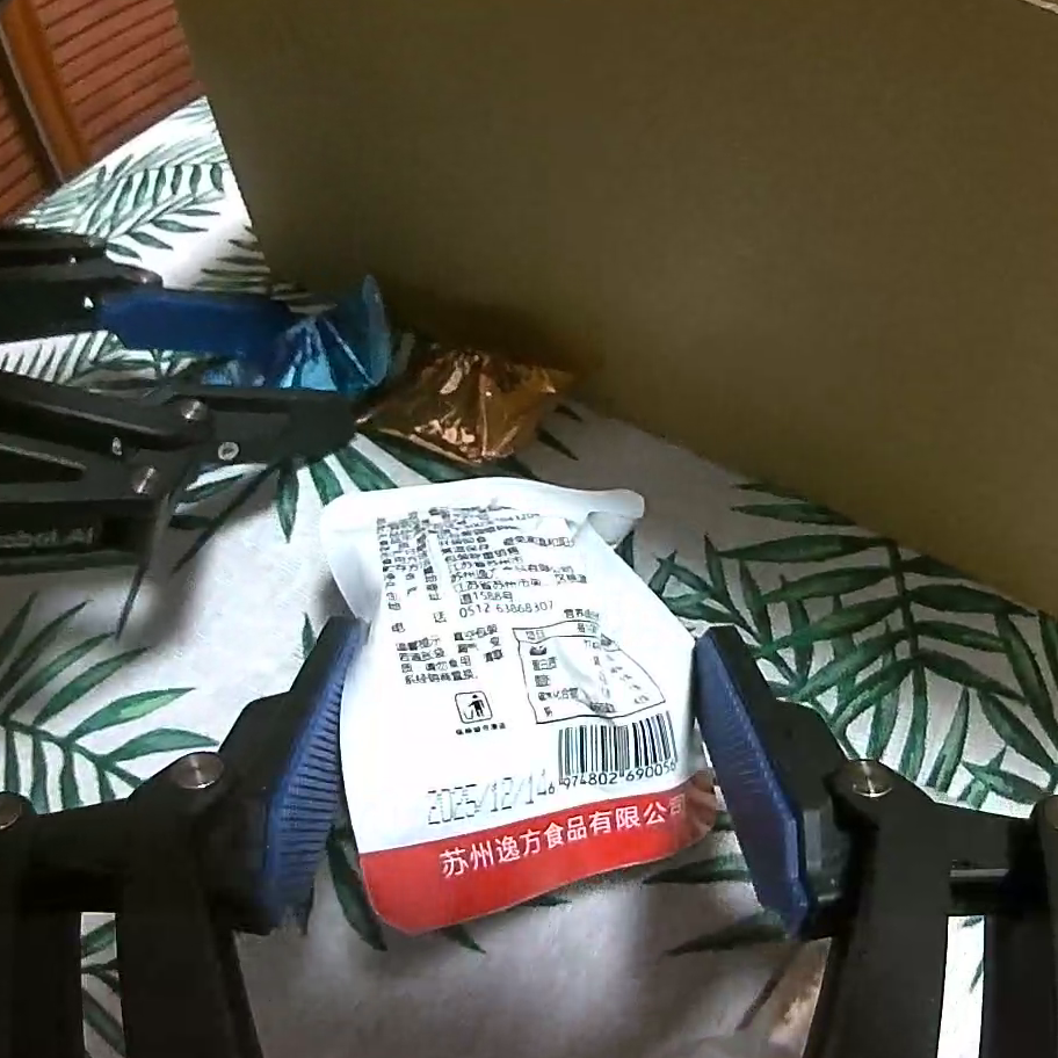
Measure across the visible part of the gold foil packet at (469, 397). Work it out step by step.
Physical size ≈ 2.7 cm
Edge pixels: (452, 459), (482, 352)
Size in the image = sqrt((482 - 452)^2 + (459 - 352)^2) = 111 px
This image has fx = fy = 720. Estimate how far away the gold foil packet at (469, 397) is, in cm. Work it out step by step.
Depth = focal length * physical size / size in the image = 720 * 2.7 / 111 = 17.5 cm
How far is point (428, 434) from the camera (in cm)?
17.4
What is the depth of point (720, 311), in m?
0.13
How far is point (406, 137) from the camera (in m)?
0.15
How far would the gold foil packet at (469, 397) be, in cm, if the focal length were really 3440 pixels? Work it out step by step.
Depth = focal length * physical size / size in the image = 3440 * 2.7 / 111 = 83.7 cm
